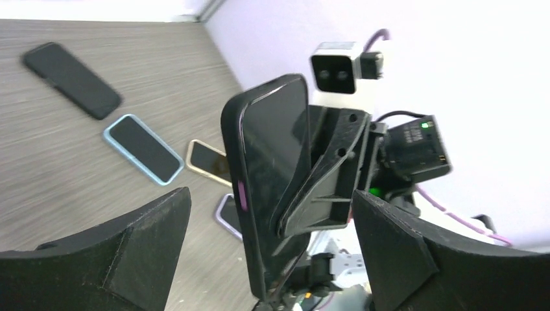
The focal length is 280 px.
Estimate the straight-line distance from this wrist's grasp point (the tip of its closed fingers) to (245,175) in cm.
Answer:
1.5

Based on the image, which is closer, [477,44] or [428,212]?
[428,212]

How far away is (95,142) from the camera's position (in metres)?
0.50

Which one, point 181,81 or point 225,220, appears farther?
point 181,81

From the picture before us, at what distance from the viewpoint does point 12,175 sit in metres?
0.40

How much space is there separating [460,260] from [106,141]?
0.58 meters

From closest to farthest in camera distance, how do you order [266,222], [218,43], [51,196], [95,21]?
[266,222]
[51,196]
[95,21]
[218,43]

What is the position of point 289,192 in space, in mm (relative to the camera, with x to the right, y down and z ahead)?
(10, 26, 197)

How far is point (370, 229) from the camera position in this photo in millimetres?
116

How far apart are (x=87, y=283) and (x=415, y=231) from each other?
0.292 feet

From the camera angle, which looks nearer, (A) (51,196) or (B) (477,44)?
(A) (51,196)

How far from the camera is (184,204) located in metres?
0.14

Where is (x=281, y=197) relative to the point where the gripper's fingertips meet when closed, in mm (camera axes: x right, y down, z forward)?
(8, 10, 40)

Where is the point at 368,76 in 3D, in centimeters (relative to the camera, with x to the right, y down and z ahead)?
(8.5, -7.2, 25.4)

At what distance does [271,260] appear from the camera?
0.631ft

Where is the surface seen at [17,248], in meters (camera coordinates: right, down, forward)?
(-0.350, 0.125, 0.376)

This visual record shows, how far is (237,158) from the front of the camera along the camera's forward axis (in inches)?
5.84

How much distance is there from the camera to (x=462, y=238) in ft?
0.25

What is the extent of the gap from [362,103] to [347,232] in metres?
0.79

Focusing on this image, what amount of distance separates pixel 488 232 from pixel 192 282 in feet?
1.70

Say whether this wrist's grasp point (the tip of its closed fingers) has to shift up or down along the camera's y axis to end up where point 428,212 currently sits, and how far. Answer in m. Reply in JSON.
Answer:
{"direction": "down", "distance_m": 0.059}

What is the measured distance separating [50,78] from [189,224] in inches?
14.18

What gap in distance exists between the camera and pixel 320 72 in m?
0.27

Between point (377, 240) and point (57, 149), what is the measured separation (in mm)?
526

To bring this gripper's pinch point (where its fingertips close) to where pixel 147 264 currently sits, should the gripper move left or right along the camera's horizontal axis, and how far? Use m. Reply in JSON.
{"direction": "left", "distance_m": 0.041}

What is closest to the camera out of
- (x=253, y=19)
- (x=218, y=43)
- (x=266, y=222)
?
(x=266, y=222)

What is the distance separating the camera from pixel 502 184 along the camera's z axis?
69.5cm
